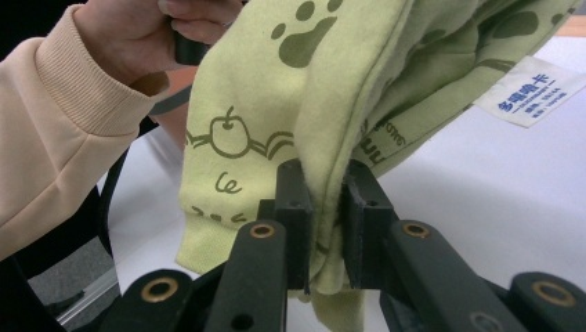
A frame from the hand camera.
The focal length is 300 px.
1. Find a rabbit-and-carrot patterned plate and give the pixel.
no rabbit-and-carrot patterned plate in this image
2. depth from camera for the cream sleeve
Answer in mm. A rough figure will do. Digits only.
244
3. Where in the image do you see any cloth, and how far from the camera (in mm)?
[277, 118], 104 millimeters
